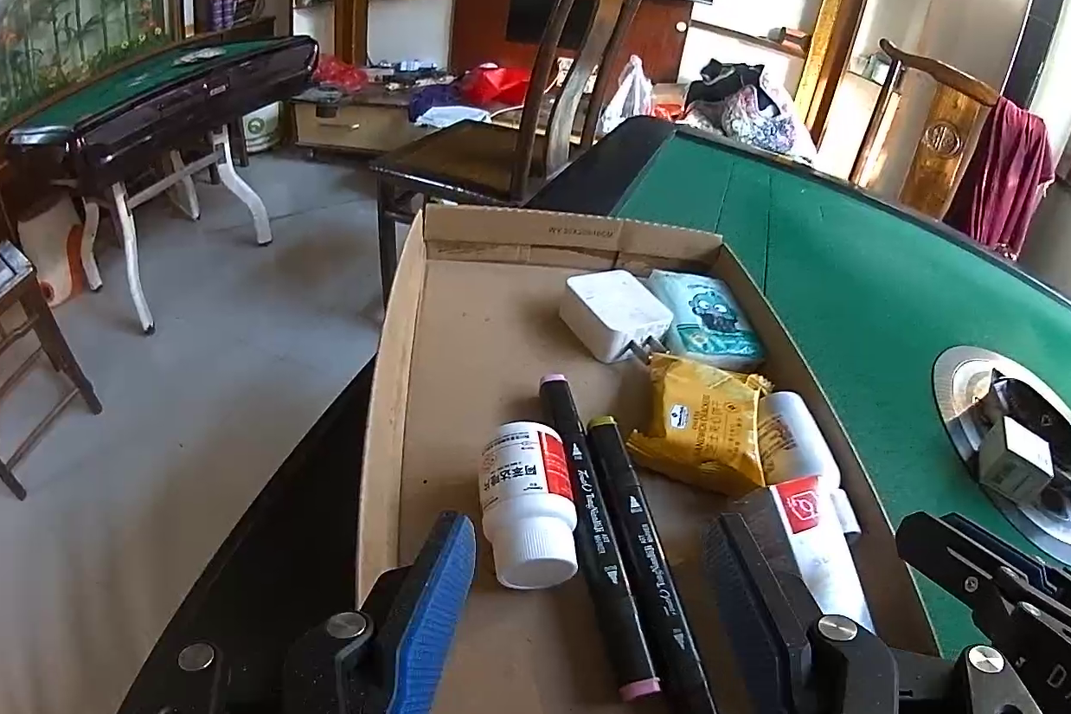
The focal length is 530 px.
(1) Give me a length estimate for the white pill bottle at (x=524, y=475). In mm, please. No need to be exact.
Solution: 63 mm.
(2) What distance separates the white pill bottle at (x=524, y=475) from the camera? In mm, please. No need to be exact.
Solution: 192 mm.
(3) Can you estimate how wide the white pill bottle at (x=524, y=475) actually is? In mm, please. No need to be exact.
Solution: 33 mm.
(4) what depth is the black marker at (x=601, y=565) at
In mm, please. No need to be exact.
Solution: 190 mm.
